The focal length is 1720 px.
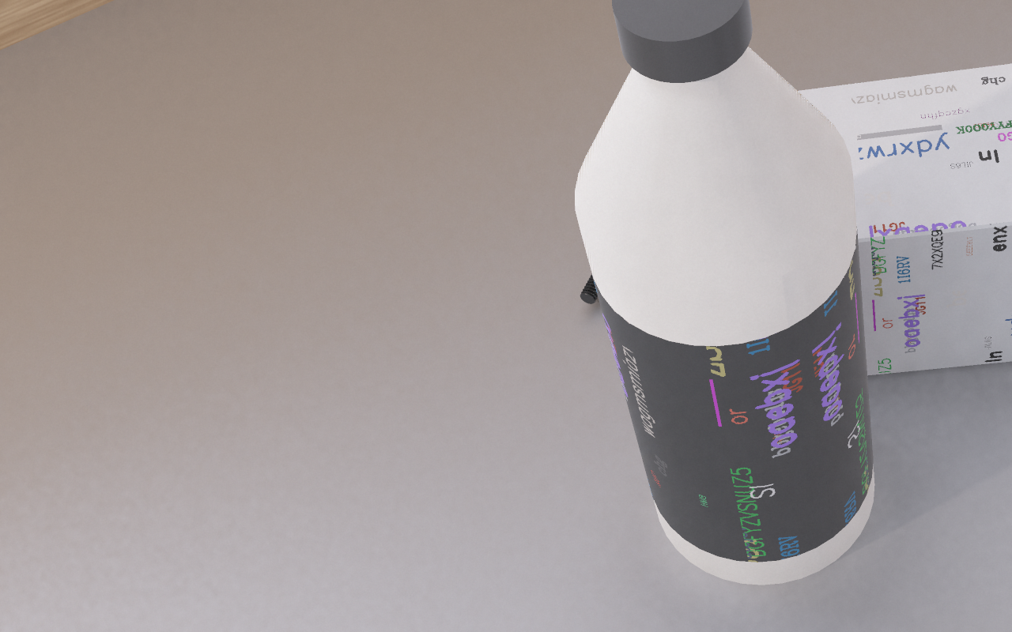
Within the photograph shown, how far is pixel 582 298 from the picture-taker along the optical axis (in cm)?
60.2

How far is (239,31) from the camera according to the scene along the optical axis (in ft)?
2.40

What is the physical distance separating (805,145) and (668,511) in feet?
0.50

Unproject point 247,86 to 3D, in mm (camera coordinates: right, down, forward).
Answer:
(-106, -95, 709)

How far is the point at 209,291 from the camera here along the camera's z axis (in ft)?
2.12

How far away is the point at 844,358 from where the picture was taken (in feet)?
1.50

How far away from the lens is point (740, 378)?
17.28 inches

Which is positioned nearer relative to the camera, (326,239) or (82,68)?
(326,239)

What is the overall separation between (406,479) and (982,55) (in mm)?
265

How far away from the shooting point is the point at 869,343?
21.67 inches

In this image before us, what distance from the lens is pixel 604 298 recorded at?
1.456 feet

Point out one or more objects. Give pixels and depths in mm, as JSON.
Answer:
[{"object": "bottle", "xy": [731, 295], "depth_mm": 411}]

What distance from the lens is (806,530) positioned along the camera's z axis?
0.51 m

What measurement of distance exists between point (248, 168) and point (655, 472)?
0.25 meters

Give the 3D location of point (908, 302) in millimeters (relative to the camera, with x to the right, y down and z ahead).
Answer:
(124, -4, 532)

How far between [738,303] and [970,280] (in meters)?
0.14

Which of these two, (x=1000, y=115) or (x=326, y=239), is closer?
(x=1000, y=115)

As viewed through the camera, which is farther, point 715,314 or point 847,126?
point 847,126
